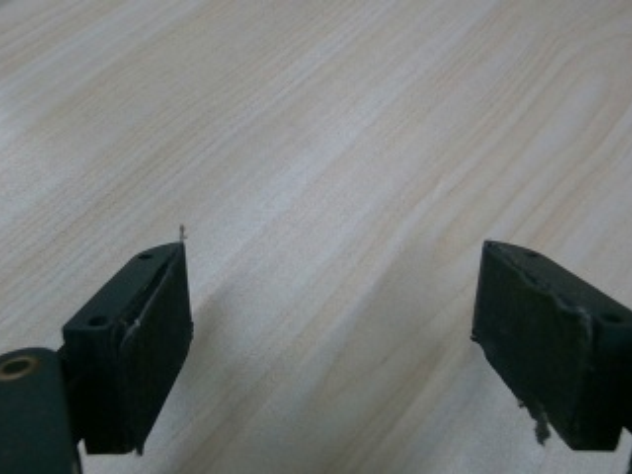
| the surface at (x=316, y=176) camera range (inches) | 5.2 |
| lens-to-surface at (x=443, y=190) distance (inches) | 5.3 |
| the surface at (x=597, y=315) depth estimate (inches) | 2.5 |
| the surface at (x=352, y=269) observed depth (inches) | 4.8 |
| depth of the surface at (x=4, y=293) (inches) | 4.4 |
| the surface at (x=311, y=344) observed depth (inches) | 4.4 |
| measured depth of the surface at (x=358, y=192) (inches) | 5.2 |
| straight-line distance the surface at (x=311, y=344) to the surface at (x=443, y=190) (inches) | 2.5 |
